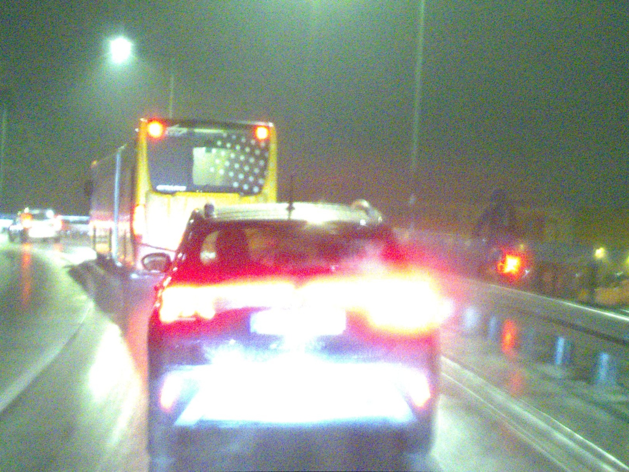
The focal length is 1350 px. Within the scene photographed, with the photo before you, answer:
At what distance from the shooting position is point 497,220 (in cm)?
2112

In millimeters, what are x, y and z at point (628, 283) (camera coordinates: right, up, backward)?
(4424, -670, -18956)

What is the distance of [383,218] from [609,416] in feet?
10.0

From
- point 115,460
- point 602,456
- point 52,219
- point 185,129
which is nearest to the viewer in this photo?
point 115,460

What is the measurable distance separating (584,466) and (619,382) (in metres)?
3.18

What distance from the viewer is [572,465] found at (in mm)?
7956

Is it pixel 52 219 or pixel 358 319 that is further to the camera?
pixel 52 219

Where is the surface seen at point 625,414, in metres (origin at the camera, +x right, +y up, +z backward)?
(2.17, -1.24, -9.43)

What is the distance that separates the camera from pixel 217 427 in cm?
702

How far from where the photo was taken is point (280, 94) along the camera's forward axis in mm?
7094

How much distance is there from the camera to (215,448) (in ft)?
23.0

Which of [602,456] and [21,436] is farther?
[21,436]

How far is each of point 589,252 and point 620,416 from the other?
38.3 ft

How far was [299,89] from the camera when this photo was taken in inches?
278

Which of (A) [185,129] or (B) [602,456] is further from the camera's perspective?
(A) [185,129]

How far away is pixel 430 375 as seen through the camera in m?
7.08

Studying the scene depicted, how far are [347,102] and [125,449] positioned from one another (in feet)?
7.05

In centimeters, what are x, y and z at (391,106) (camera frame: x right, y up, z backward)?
(41, 69, -720)

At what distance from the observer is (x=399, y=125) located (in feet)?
22.9

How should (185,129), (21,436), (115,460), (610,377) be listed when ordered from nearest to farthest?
(115,460) < (21,436) < (610,377) < (185,129)

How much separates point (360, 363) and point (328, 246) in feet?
2.07

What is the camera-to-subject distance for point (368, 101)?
7068mm

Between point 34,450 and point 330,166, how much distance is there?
277 cm
